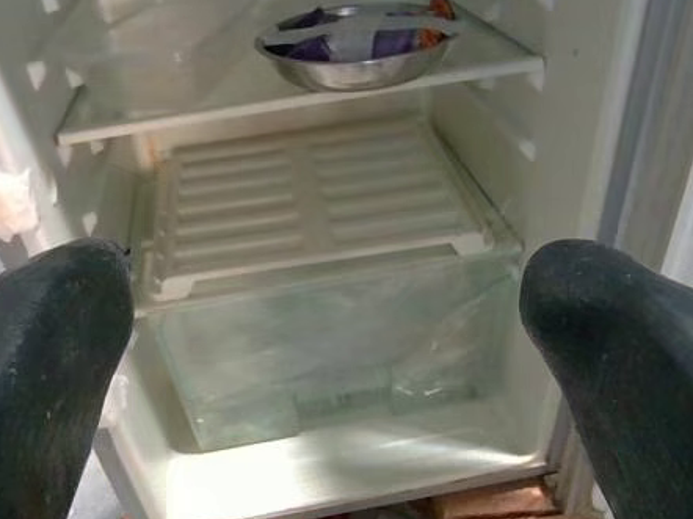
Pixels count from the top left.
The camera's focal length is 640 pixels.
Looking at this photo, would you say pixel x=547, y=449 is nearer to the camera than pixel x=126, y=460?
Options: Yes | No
No
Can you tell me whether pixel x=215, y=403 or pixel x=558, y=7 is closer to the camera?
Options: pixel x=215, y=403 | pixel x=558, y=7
pixel x=558, y=7
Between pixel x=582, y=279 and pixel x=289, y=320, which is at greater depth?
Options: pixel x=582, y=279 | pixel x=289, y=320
pixel x=289, y=320
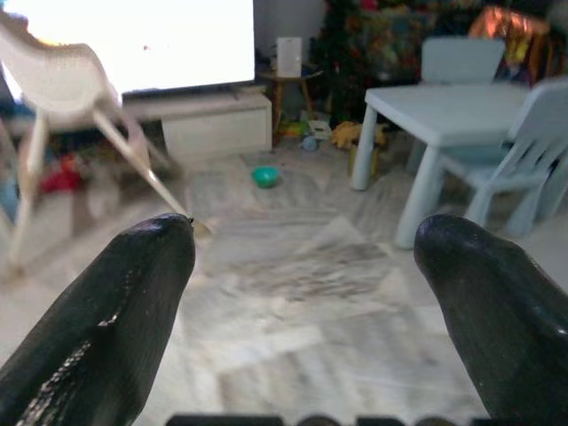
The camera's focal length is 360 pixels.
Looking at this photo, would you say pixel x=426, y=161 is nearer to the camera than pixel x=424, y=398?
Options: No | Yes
No
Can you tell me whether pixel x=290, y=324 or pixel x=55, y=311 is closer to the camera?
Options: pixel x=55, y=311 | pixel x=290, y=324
pixel x=55, y=311
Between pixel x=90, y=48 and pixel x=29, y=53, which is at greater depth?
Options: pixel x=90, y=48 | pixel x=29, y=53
pixel x=90, y=48
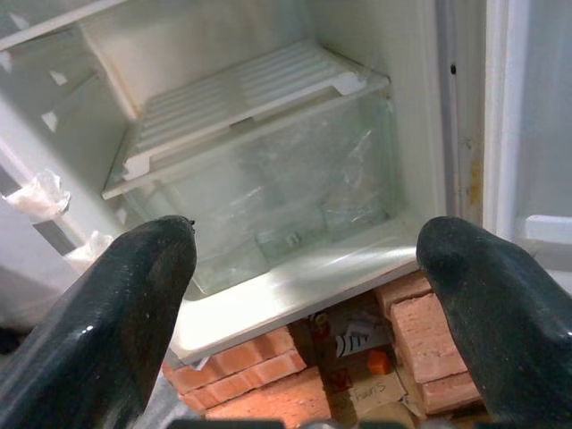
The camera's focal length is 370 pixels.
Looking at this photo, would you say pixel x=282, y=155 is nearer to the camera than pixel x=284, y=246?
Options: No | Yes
Yes
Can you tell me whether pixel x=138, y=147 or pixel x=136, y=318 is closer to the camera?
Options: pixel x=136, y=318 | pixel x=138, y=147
pixel x=136, y=318
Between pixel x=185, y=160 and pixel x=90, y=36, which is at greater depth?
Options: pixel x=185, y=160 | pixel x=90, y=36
pixel x=90, y=36
